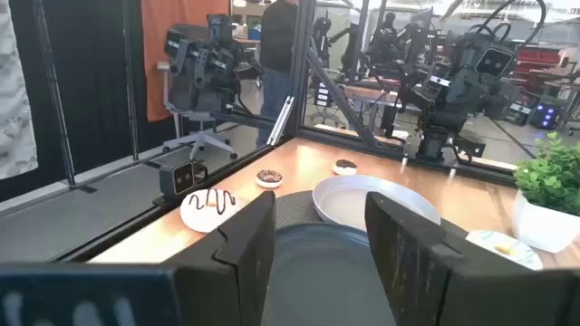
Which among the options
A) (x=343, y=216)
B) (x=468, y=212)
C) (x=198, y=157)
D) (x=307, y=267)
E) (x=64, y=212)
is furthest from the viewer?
(x=198, y=157)

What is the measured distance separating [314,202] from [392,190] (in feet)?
0.561

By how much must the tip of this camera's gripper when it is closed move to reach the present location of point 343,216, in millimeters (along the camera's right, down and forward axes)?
(73, 64, 344)

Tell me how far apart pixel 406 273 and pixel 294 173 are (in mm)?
529

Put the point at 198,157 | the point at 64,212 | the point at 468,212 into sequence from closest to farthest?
the point at 468,212, the point at 64,212, the point at 198,157

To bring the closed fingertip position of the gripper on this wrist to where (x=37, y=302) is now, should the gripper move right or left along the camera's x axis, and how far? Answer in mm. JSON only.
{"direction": "left", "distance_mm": 41}

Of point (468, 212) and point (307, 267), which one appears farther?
point (468, 212)

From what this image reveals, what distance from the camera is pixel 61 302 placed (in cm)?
3.5

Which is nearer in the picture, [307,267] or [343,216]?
[307,267]

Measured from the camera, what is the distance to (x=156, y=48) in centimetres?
253.4

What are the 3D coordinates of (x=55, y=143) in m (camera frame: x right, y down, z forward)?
(-1.618, -0.138, 2.015)

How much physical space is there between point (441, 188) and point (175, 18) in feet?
9.077

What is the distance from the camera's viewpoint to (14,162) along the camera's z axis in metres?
1.790

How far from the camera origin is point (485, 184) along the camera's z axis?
0.656 metres

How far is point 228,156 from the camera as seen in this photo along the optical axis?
3025 mm

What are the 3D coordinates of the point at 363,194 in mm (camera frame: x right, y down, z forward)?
(135, 56, 533)

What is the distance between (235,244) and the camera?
69 millimetres

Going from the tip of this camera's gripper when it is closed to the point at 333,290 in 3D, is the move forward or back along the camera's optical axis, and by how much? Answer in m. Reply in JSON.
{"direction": "forward", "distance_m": 0.205}

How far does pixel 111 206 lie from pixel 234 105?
1516mm

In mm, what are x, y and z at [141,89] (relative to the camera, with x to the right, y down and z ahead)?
(-1291, -650, 2557)

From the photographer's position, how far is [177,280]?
0.132 ft

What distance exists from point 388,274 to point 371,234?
1.5 cm

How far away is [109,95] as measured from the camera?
2298mm

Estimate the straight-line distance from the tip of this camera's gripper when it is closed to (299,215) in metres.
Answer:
0.348

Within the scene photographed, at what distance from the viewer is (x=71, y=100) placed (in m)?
2.047

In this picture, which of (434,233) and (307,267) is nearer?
(434,233)

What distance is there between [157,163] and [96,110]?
67.3 centimetres
